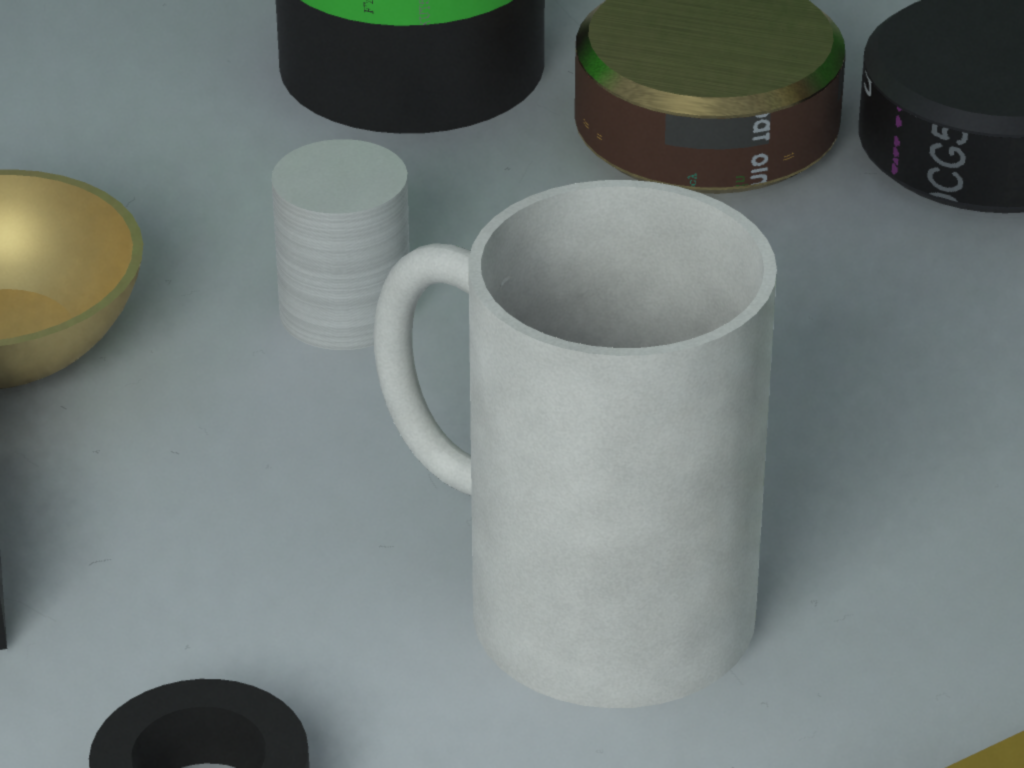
Input: What's the camera depth reading for the mug seen at x=603, y=435? (in centimeters)
Output: The distance from the camera to the mug seen at x=603, y=435 comes out to 71.7cm.
Input: is the can seen at x=709, y=90 more distant from the lens than the spot at pixel x=386, y=398
Output: Yes
Input: depth from camera for the spot at pixel x=276, y=705
(in centimeters)
Output: The image puts the spot at pixel x=276, y=705 at a depth of 74.2cm.
